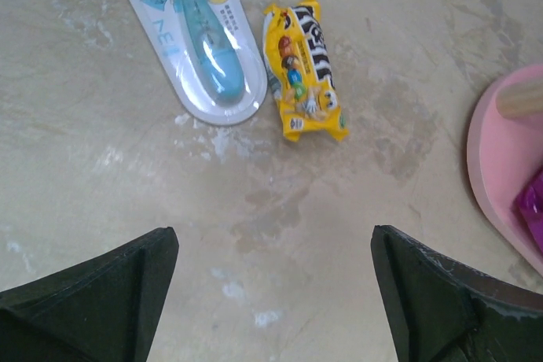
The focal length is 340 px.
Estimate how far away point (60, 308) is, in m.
0.07
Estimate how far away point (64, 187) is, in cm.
22.9
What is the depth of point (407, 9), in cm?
31.4
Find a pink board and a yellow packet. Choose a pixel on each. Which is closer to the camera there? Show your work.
Pink board: at (513, 145), depth ≈ 31.3 cm
Yellow packet: at (298, 64), depth ≈ 24.8 cm
Compare the depths: 24.8 < 31.3
Closer: yellow packet
